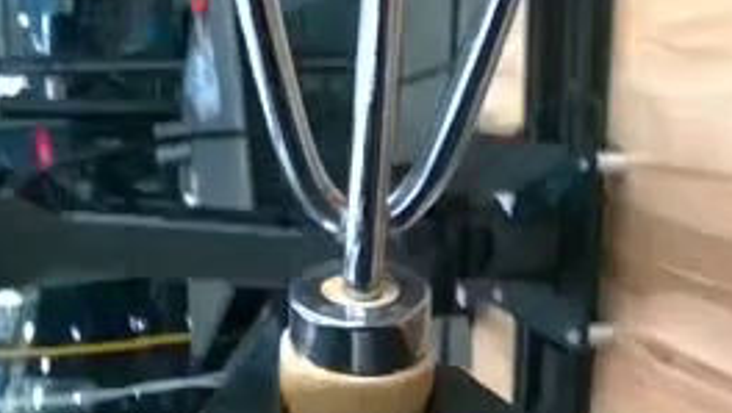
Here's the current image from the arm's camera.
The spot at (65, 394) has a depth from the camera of 321.1 centimetres.
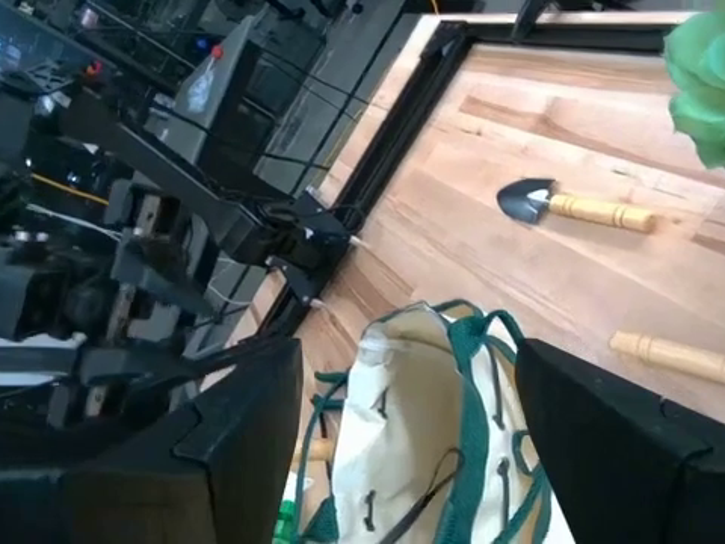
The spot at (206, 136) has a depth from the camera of 100.8 centimetres.
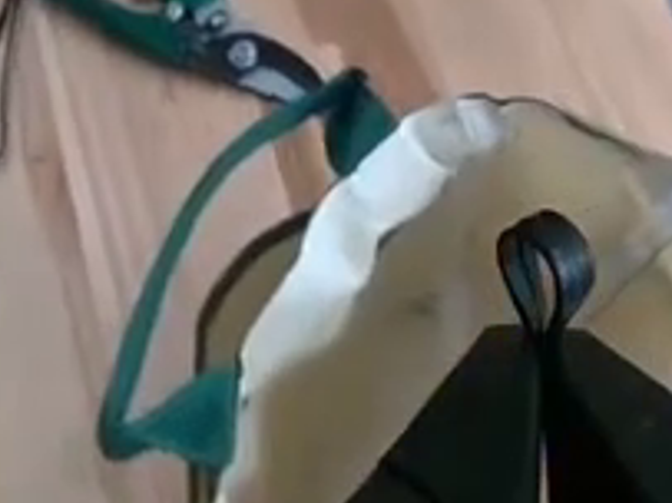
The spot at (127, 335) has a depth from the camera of 43.1 centimetres.
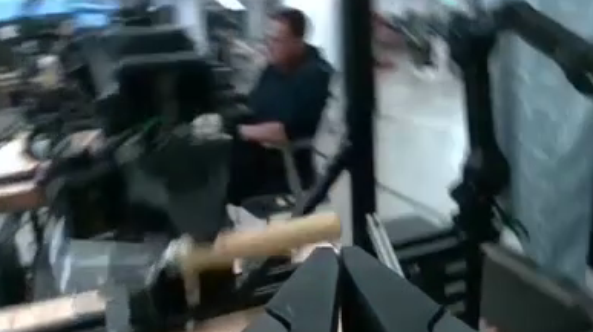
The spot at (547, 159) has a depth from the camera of 209.6 centimetres.
